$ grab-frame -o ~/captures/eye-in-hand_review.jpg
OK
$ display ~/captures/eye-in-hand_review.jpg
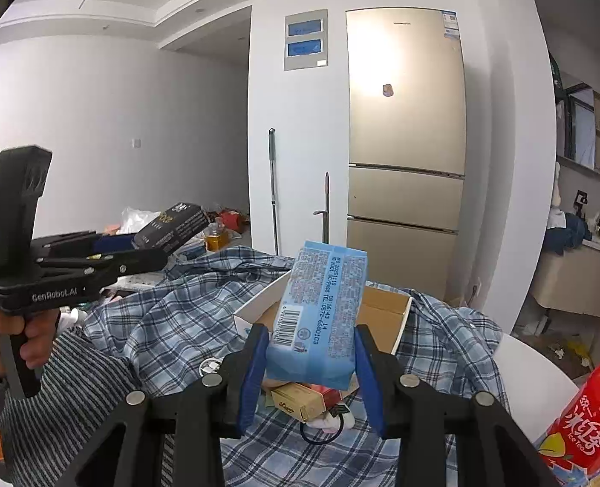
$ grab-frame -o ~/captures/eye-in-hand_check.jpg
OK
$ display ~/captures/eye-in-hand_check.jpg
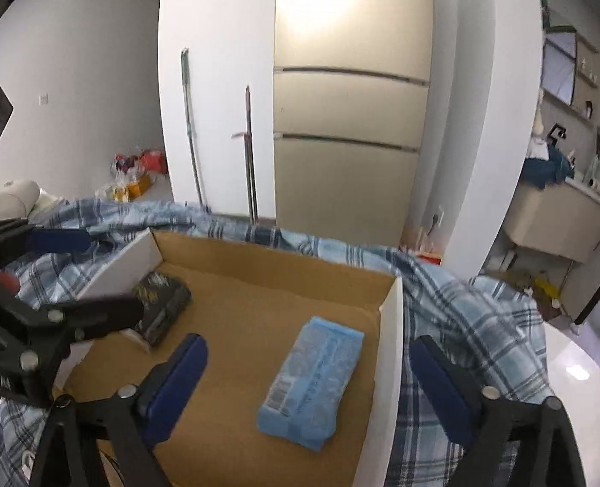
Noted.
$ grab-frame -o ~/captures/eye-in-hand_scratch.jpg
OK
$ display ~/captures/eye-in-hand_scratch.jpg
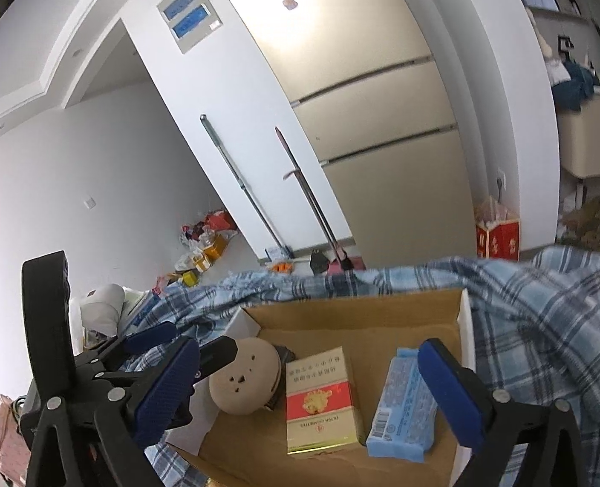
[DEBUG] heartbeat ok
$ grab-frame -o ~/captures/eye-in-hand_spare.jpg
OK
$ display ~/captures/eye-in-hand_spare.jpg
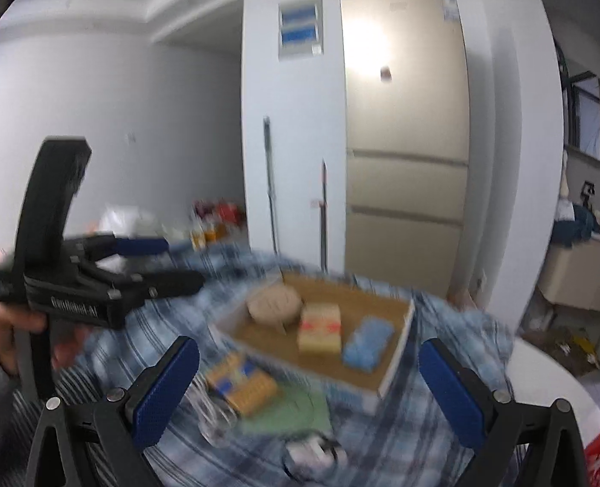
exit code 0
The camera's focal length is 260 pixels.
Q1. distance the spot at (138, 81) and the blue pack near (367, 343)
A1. 306.3 centimeters

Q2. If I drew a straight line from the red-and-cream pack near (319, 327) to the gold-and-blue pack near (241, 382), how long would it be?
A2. 13.7 centimeters

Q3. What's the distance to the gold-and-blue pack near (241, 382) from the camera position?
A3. 25.6 centimeters

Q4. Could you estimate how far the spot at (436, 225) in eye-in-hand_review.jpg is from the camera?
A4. 106.1 centimeters

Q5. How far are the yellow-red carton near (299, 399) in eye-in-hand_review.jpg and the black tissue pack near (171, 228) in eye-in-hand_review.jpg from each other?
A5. 20.2 centimeters

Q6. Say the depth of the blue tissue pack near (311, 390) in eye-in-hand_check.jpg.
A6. 13.2 centimeters

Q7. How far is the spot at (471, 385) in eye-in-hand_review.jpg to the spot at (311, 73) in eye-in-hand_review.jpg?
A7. 190.8 centimeters

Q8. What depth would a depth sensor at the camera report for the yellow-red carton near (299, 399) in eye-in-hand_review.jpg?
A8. 23.0 centimeters

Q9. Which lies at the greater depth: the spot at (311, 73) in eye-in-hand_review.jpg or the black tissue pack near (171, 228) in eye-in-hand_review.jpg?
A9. The spot at (311, 73) in eye-in-hand_review.jpg

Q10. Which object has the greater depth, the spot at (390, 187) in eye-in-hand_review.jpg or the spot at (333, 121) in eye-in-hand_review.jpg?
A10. The spot at (333, 121) in eye-in-hand_review.jpg

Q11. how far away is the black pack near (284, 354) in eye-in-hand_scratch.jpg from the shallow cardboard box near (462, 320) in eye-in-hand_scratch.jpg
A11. 16.8 centimeters

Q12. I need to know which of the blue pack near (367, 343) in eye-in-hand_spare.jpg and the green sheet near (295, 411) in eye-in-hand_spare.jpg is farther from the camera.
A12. The blue pack

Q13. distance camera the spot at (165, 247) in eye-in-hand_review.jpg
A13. 19.4 centimeters

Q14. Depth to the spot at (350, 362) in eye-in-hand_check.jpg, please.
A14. 14.9 centimeters

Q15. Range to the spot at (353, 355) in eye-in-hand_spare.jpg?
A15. 29.9 centimeters

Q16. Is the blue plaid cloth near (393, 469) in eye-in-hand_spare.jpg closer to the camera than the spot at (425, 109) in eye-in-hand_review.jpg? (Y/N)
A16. Y

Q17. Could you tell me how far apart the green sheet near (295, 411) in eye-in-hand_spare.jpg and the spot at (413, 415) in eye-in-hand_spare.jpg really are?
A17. 13.5 centimeters

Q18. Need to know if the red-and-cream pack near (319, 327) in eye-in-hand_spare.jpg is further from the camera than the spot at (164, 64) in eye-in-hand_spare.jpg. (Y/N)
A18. N

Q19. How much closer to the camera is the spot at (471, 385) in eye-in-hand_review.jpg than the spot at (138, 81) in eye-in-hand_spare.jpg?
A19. 171.2 centimeters

